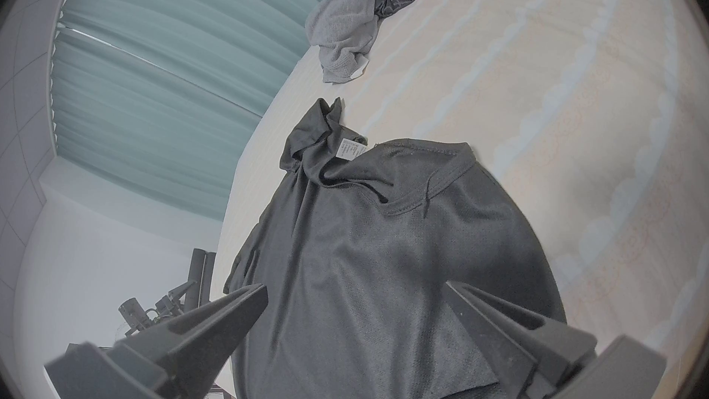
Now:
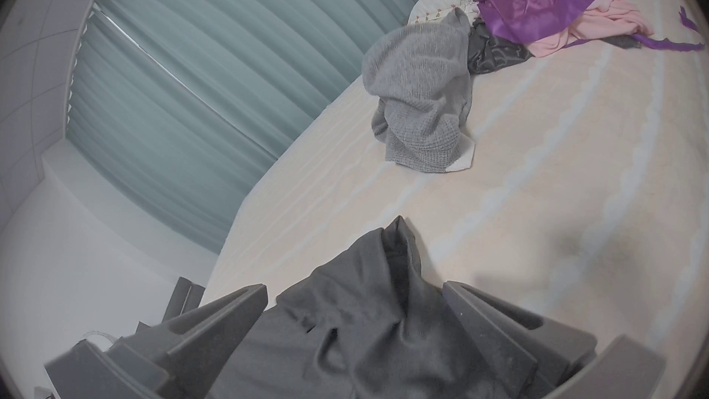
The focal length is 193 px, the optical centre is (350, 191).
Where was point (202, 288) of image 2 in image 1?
[214, 255]
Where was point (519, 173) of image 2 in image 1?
[380, 67]
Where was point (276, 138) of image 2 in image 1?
[259, 99]
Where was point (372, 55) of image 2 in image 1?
[309, 20]
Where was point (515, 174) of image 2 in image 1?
[379, 68]
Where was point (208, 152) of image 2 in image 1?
[198, 126]
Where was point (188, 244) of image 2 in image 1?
[196, 217]
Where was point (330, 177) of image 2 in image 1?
[299, 108]
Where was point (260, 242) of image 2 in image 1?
[258, 170]
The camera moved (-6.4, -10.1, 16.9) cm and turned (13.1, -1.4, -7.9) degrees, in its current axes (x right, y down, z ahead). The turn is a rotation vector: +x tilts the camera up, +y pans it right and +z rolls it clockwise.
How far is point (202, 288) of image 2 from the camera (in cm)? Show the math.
In image 1: (214, 255)
Lens distortion: too large to triangulate
Estimated depth ≈ 167.8 cm
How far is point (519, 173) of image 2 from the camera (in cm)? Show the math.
In image 1: (380, 67)
Lens distortion: too large to triangulate
Estimated depth ≈ 12.7 cm
